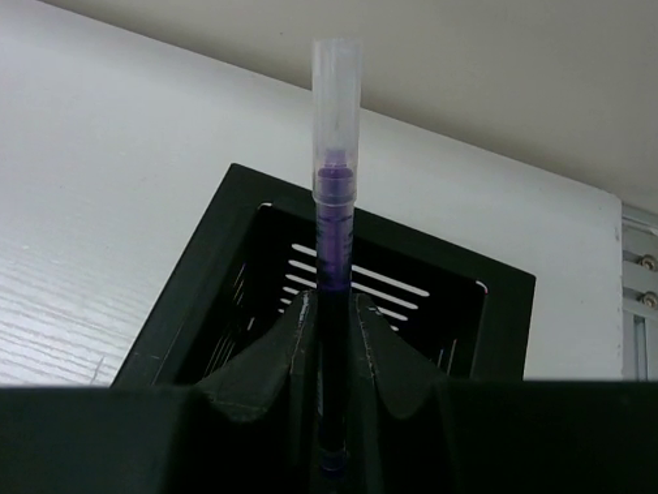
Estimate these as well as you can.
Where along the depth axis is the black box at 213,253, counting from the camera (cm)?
I'd say 15.3 cm.
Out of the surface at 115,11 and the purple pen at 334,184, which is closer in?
The purple pen at 334,184 is closer to the camera.
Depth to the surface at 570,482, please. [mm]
About 29 mm.
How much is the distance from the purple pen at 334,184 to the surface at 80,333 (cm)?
18.7 cm
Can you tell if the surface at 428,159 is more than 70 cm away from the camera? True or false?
False
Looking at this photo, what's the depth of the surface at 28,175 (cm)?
The depth is 29.4 cm.
